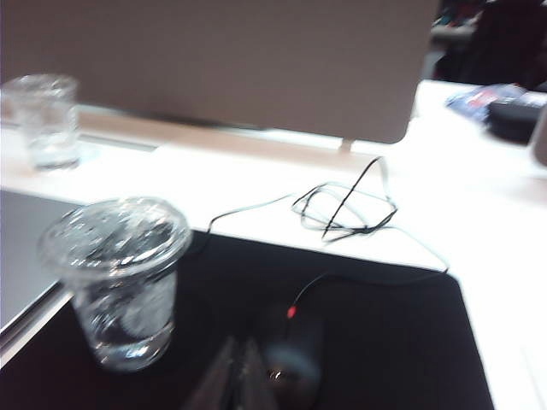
The estimated depth of the black mouse located at (291, 354) from the camera is 0.281 m.
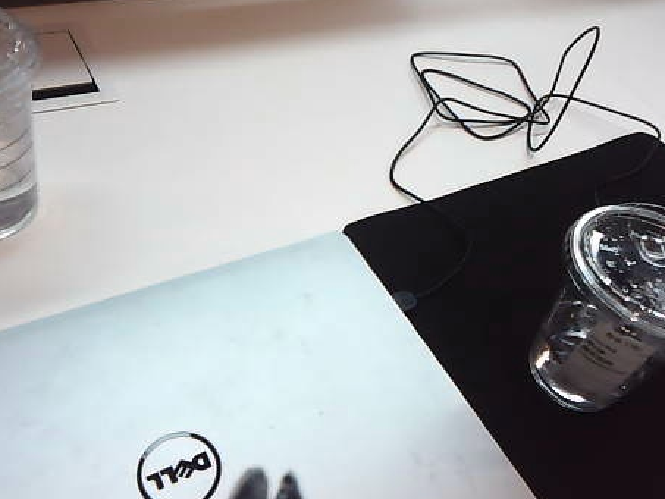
The estimated depth of the surface at (91, 126) from the camera is 0.525 m.
